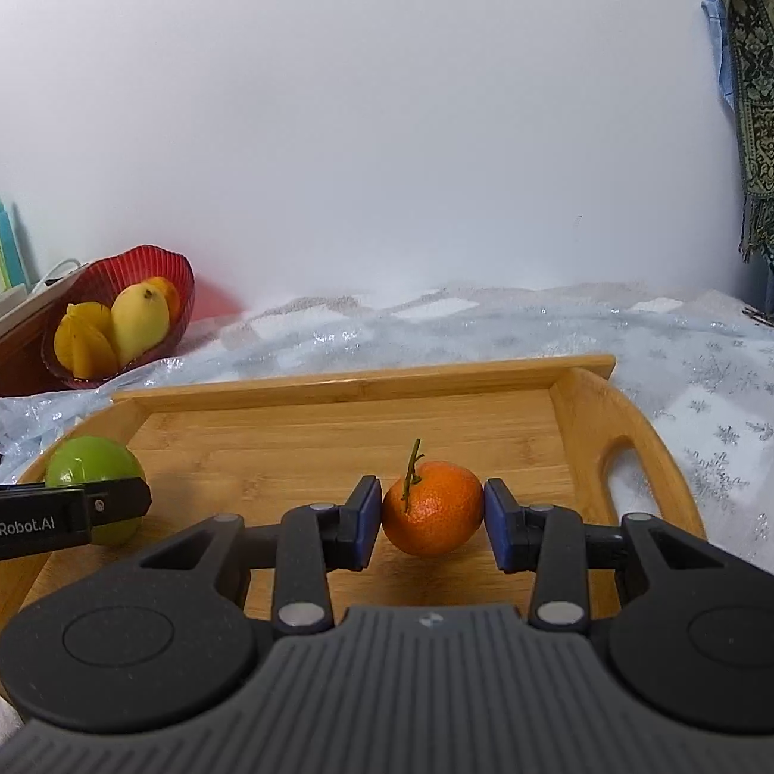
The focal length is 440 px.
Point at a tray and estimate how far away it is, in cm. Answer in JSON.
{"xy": [320, 441], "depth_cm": 25.0}
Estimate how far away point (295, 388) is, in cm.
28.0
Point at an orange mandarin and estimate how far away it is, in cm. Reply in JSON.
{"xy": [436, 515], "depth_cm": 12.6}
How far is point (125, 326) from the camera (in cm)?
37.3
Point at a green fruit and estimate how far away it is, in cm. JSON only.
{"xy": [90, 471], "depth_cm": 16.0}
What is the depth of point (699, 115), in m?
0.411
